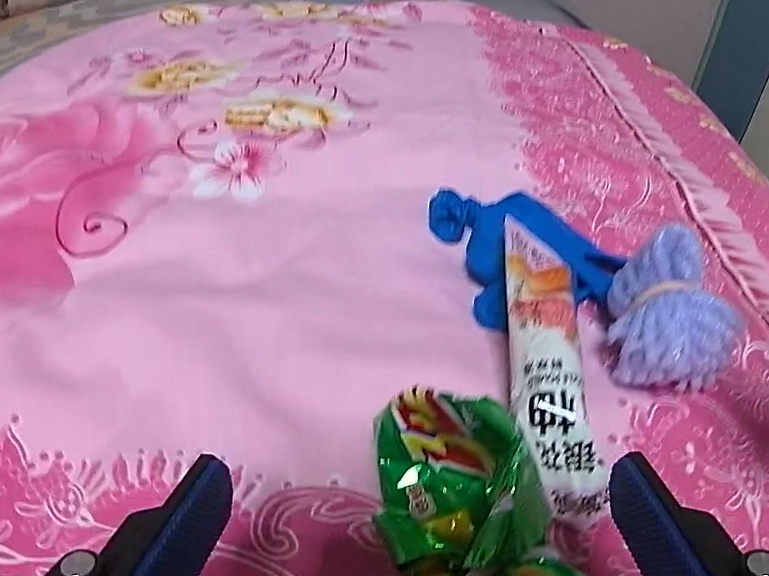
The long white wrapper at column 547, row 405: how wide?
0.025 meters
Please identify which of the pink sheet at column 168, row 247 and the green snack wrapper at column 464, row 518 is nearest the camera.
the green snack wrapper
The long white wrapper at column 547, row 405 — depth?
0.163 meters
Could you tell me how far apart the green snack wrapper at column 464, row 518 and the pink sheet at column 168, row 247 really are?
0.217 meters
